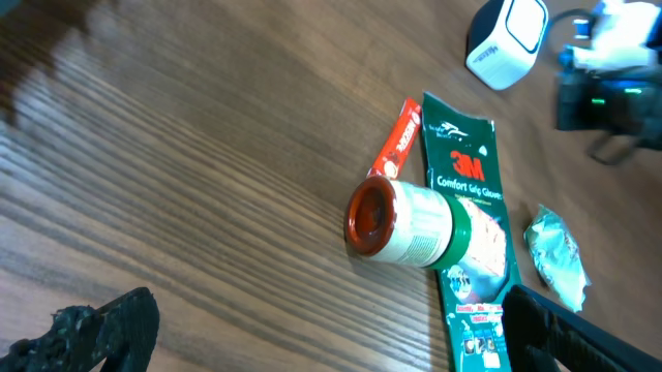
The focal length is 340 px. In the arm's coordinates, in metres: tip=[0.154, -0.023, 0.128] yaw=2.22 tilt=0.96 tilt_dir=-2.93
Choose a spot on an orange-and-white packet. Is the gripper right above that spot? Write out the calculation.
Orange-and-white packet: pixel (394, 153)
Going straight down, the gripper lands at: (207, 311)
Gap right in the picture: about 0.155 m
Gap up in the picture: about 0.150 m
Picture right, in the arm's axes = (cos(yaw), sin(yaw)) = (cos(2.22), sin(2.22)) = (-0.605, 0.797)
Picture up, in the arm's axes = (-sin(yaw), cos(yaw)) = (-0.797, -0.605)
Move = gap right * picture right + gap up * picture up = 0.155 * (-0.605, 0.797) + 0.150 * (-0.797, -0.605) = (-0.213, 0.033) m
Goal = tip + move = (0.154, -0.023) + (-0.213, 0.033) = (-0.059, 0.010) m
Length of the move = sqrt((-0.213)^2 + 0.033^2) = 0.216 m
Lined up (within 0.02 m)? 0.216 >= 0.02, so no
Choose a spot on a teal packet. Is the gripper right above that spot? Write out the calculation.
Teal packet: pixel (458, 133)
Going straight down, the gripper lands at: (207, 311)
Gap right in the picture: about 0.256 m
Gap up in the picture: about 0.203 m
Picture right, in the arm's axes = (cos(yaw), sin(yaw)) = (cos(2.22), sin(2.22)) = (-0.605, 0.797)
Picture up, in the arm's axes = (-sin(yaw), cos(yaw)) = (-0.797, -0.605)
Move = gap right * picture right + gap up * picture up = 0.256 * (-0.605, 0.797) + 0.203 * (-0.797, -0.605) = (-0.317, 0.081) m
Goal = tip + move = (0.154, -0.023) + (-0.317, 0.081) = (-0.163, 0.058) m
Length of the move = sqrt((-0.317)^2 + 0.081^2) = 0.327 m
Lined up (within 0.02 m)? 0.327 >= 0.02, so no
